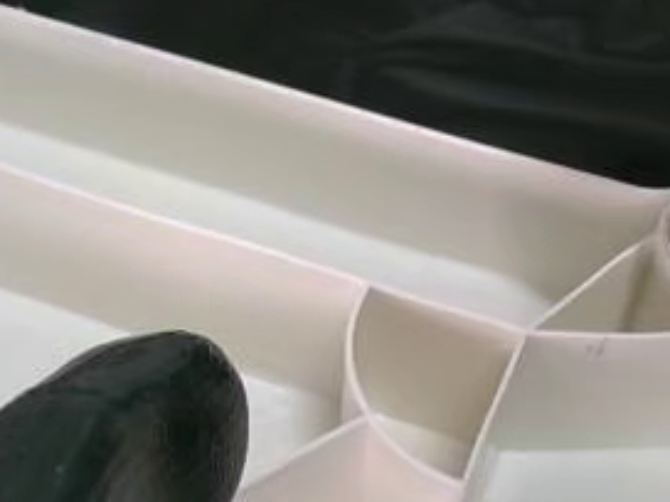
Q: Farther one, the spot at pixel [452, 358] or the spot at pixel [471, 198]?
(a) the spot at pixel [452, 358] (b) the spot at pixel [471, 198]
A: (b) the spot at pixel [471, 198]
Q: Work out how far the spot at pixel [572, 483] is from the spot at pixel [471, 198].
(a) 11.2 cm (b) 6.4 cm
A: (b) 6.4 cm
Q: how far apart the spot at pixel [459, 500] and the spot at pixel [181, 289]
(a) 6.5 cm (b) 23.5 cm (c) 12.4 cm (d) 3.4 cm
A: (a) 6.5 cm
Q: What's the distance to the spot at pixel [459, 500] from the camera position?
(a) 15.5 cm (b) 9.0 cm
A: (a) 15.5 cm
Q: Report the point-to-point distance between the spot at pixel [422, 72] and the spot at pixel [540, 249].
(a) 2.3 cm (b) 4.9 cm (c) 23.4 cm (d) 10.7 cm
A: (d) 10.7 cm
